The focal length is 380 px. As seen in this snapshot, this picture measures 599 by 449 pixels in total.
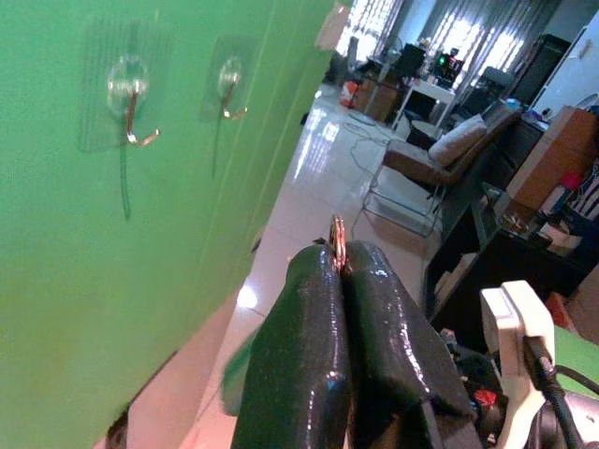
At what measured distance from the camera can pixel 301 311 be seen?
0.067 meters

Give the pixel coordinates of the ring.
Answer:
(338,240)

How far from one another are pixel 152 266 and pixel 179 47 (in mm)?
160

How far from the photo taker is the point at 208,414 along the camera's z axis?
0.946 meters

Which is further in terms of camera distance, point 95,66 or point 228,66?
point 228,66

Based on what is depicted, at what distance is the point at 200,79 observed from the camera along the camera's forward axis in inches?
8.95

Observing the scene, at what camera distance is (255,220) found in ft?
1.686

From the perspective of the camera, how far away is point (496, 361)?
0.230 metres

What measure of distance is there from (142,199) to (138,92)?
7.1cm

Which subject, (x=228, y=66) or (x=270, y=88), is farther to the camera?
(x=270, y=88)

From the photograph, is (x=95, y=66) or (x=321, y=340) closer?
(x=321, y=340)

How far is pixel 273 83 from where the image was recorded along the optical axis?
0.337 meters

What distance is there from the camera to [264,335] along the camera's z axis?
0.067 meters

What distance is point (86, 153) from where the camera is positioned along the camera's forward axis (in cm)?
17.0

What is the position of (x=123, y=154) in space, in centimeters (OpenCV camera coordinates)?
(-9.1, -3.6, 19.3)

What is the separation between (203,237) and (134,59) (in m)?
0.210

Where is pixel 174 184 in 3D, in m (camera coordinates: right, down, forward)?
(-0.087, -0.028, 0.259)

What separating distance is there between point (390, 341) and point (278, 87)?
0.327 m
